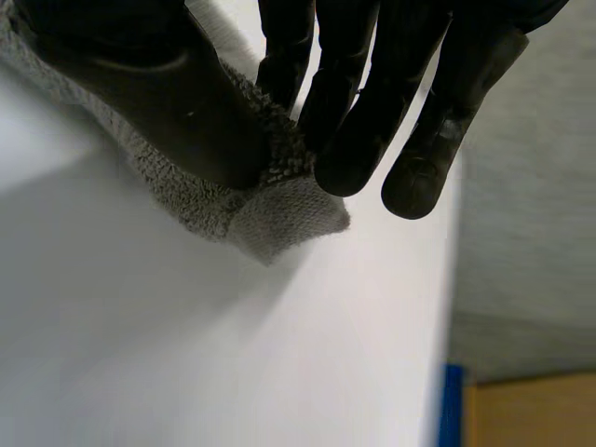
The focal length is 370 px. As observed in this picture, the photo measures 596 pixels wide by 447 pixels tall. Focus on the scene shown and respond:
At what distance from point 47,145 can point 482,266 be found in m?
0.782

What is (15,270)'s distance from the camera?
0.376 ft

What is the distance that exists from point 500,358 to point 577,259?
34.6 cm

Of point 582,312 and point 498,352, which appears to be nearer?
point 582,312

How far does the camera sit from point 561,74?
526 mm

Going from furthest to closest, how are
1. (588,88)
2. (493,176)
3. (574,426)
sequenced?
(574,426) → (493,176) → (588,88)

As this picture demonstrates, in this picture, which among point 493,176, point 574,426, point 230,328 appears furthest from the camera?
point 574,426

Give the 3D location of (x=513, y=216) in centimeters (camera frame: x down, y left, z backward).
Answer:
(-0.7, -39.7, -66.0)

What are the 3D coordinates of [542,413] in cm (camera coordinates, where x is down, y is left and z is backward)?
(45.8, -58.6, -85.9)

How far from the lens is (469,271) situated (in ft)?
2.497

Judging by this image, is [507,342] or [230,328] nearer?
[230,328]

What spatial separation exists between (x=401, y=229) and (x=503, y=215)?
43.9 centimetres

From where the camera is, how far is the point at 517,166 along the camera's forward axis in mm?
612

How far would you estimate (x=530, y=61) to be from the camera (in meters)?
0.532

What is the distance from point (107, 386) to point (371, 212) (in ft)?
0.730

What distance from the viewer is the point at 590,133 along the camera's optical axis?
54.9 cm

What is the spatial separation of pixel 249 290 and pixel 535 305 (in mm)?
785

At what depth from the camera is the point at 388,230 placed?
12.15 inches

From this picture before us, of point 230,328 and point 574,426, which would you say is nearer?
point 230,328

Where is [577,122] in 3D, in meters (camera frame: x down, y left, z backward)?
(-0.148, -0.427, -0.547)

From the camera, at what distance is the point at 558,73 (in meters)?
0.526

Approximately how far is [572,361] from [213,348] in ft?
3.098

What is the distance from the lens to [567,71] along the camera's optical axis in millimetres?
522
